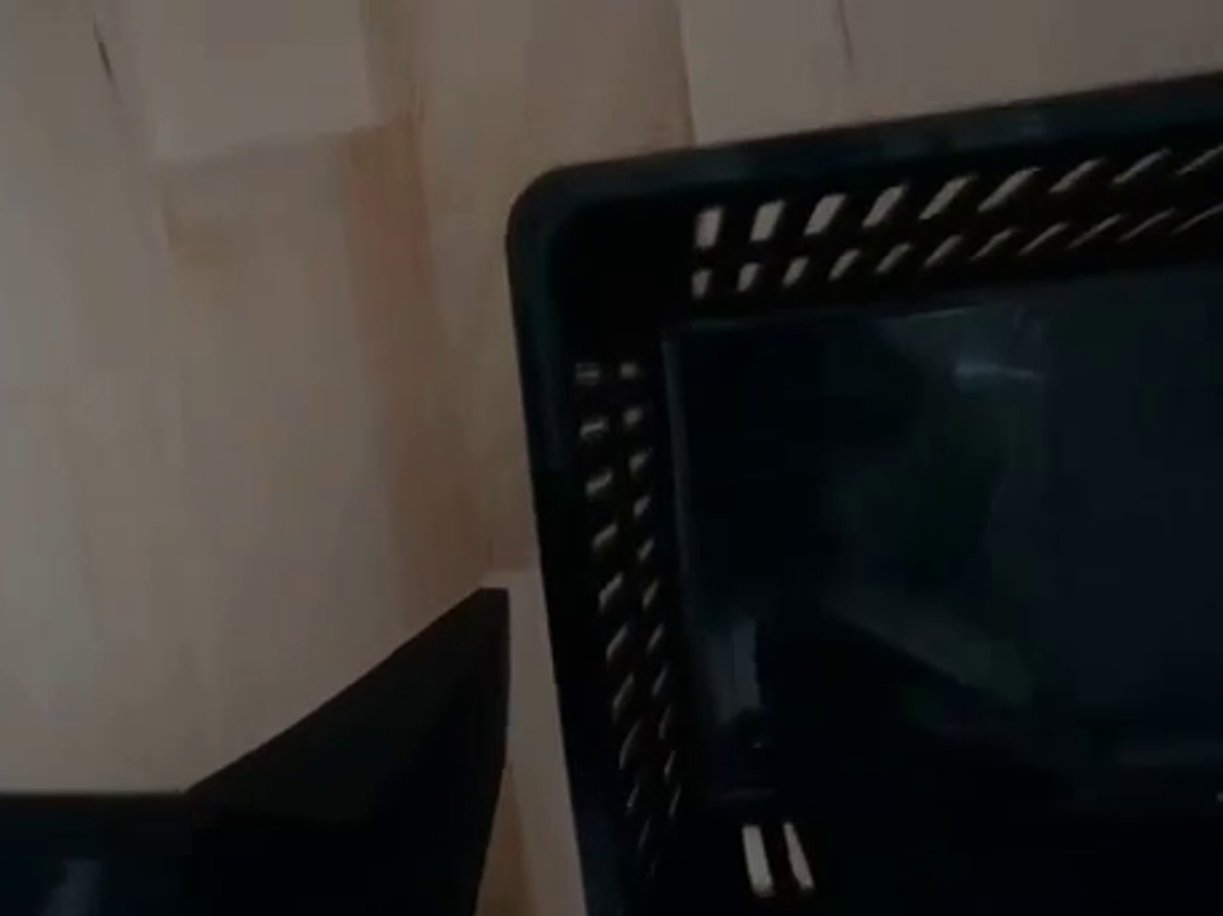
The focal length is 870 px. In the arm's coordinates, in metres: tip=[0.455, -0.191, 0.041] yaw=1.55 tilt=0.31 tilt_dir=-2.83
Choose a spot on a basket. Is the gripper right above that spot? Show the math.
Basket: at (970, 364)
Going straight down, the gripper lands at: (651, 622)
Offset right in the image ~ 0.054 m
Offset up in the image ~ 0.038 m
Image right, in the arm's axes = (cos(yaw), sin(yaw)) = (cos(1.55), sin(1.55)) = (0.021, 1.000)
Image up, in the arm's axes = (-sin(yaw), cos(yaw)) = (-1.000, 0.021)
Move = offset right * image right + offset up * image up = 0.054 * (0.021, 1.000) + 0.038 * (-1.000, 0.021) = (-0.037, 0.055) m
Goal = tip + move = (0.455, -0.191) + (-0.037, 0.055) = (0.418, -0.136) m
Length of the move = sqrt((-0.037)**2 + 0.055**2) = 0.066 m
Lined up (within 0.02 m)? 0.066 >= 0.02, so no
